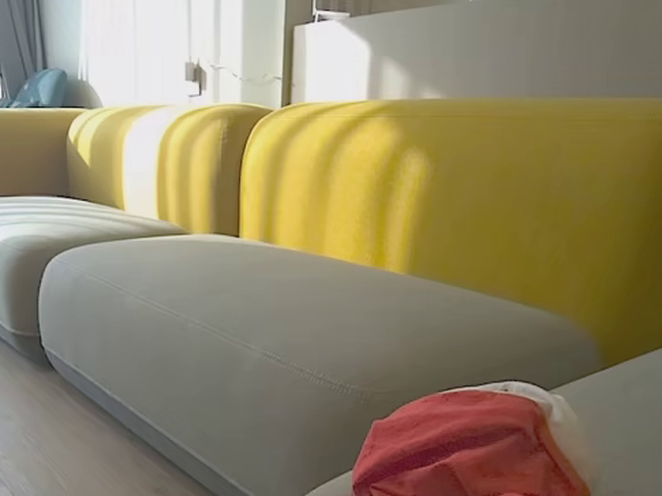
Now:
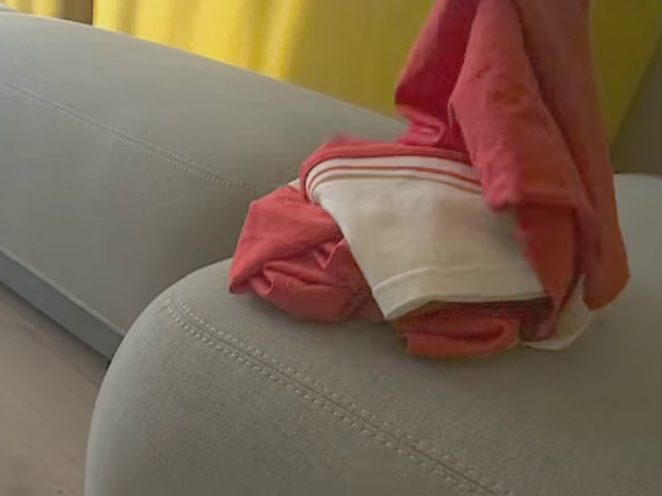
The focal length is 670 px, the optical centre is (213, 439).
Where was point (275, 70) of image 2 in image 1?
[395, 264]
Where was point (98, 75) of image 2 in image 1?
[245, 300]
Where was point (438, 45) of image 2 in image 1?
moved
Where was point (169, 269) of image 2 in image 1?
[305, 459]
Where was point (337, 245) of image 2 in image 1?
[415, 484]
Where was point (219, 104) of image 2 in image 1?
[341, 318]
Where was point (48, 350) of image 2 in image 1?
out of view
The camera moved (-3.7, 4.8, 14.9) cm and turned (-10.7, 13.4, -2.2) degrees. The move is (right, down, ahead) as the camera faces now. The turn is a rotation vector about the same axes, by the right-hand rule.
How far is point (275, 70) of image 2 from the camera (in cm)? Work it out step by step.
Same point in image 1: (395, 264)
Lens distortion: small
With the camera's turn undone = (395, 264) rotated by (10.7, -13.4, 2.2) degrees = (249, 135)
Parallax in y = 135 - 70 = 65 px
Pixels from centre = 135 - 439 = -304 px
Depth = (focal length × move down - pixels from centre × move ahead) / parallax = (670 × 4.8 - (-304) × 14.9) / 65 = (3216 - (-4529.6)) / 65 = 7745.6 / 65 = 119.2 cm
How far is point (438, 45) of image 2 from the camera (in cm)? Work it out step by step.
Same point in image 1: it moved, so can't triangulate
Estimated depth ≈ 36.2 cm
